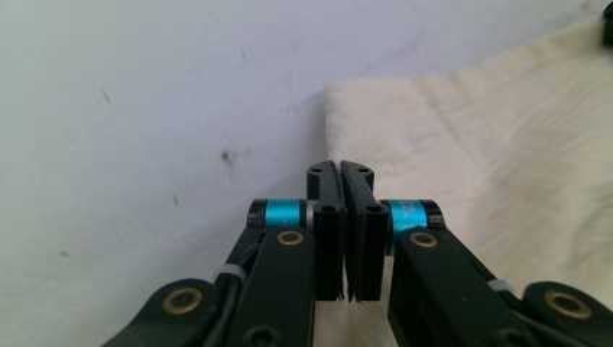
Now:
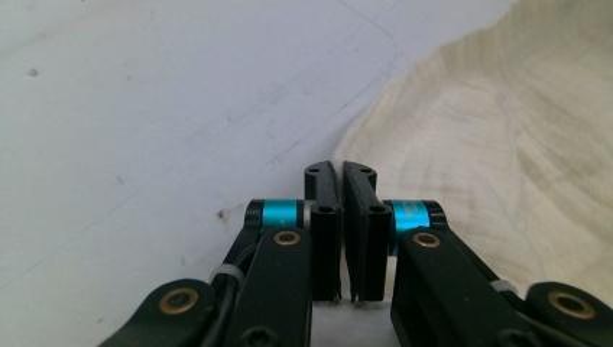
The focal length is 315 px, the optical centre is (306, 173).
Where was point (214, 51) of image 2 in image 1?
out of view
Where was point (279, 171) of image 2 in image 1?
[295, 121]
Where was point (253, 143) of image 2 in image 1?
[269, 87]
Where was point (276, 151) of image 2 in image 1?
[293, 99]
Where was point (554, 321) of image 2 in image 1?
on the gripper
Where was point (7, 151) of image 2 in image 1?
out of view
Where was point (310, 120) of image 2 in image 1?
[331, 75]
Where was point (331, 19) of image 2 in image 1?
out of view
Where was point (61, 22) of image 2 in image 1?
out of view
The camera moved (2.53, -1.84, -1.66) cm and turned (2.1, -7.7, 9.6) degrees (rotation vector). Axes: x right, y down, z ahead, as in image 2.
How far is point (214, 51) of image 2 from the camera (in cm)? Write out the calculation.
Match in image 1: out of view, so can't triangulate
Depth ≈ 20.5 cm
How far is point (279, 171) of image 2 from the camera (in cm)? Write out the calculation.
Match in image 1: (295, 121)
Lens distortion: small
Corrected for the turn = (295, 121) rotated by (-2.1, 7.7, -9.6) degrees = (330, 132)
Shift in x = 330 − 279 = 51 px
Pixels from centre = 330 − 306 = 24 px
Depth = (focal length × move right − pixels from centre × move ahead) / shift = (315 × 2.53 − 24 × (-1.66)) / 51 = (796.95 − (-39.84)) / 51 = 836.79 / 51 = 16.4 cm
